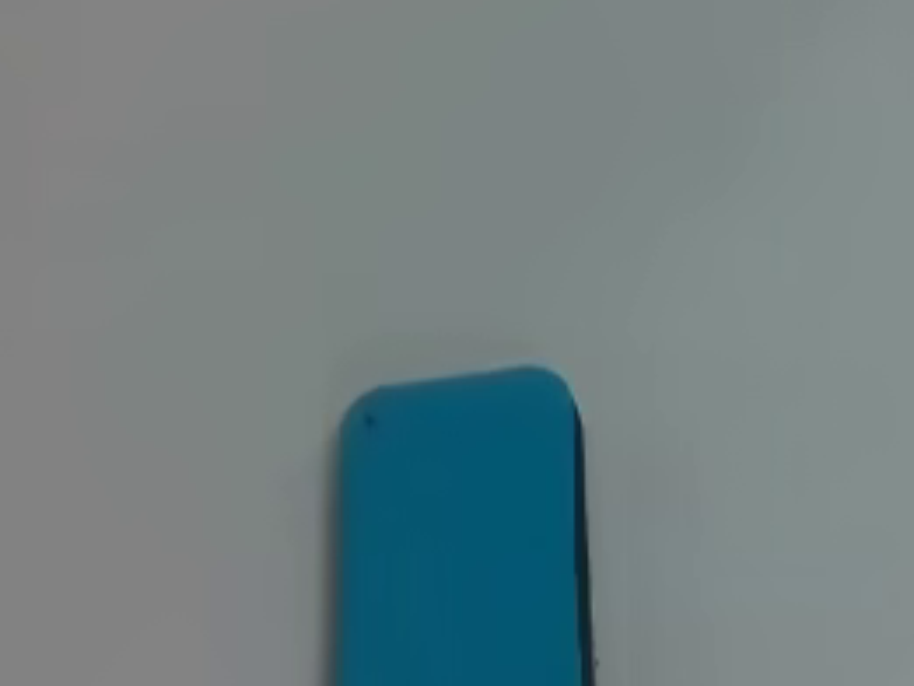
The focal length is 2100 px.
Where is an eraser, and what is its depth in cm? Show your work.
Position in the image: (464, 635)
Endpoints: (330, 648), (589, 639)
Size in pixels = sqrt((589 - 330)**2 + (648 - 639)**2) = 259 px
Physical size ~ 5.2 cm
Distance = focal length * physical size / size in pixels = 2100 * 5.2 / 259 = 42.2 cm
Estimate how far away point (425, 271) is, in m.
0.48
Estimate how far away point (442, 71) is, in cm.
52.4
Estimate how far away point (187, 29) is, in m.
0.55
